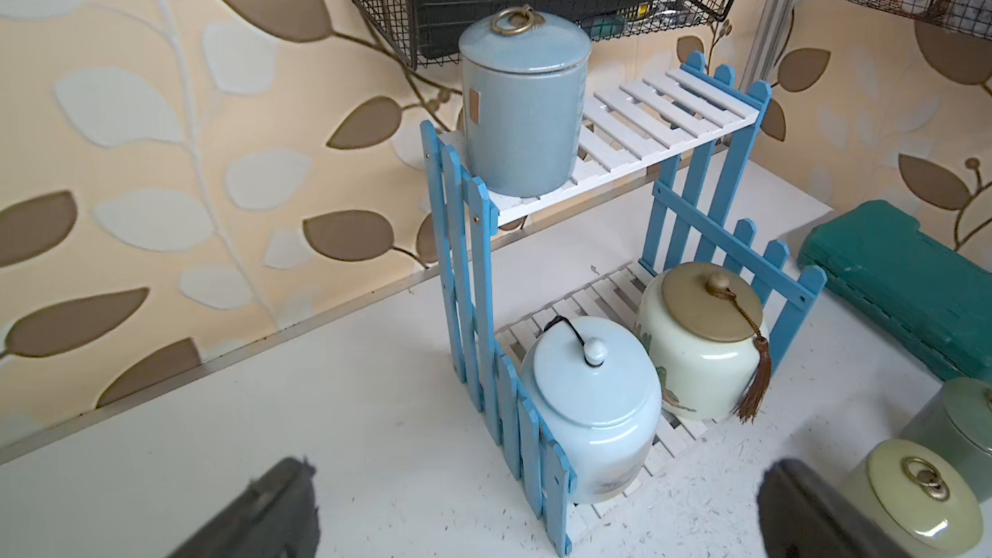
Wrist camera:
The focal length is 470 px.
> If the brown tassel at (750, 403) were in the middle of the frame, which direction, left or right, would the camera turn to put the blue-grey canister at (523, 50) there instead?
left
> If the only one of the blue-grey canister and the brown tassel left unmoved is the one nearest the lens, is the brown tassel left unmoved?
no
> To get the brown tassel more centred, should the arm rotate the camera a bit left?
no
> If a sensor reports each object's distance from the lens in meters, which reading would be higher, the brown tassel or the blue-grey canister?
the brown tassel
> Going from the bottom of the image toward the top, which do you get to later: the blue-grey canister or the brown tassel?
the blue-grey canister
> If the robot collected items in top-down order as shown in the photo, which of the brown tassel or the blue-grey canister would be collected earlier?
the blue-grey canister
